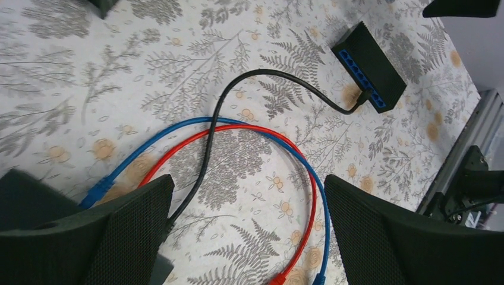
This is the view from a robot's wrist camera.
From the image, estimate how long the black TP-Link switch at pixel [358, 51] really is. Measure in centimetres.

14.2

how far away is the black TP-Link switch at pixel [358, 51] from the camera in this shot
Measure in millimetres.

397

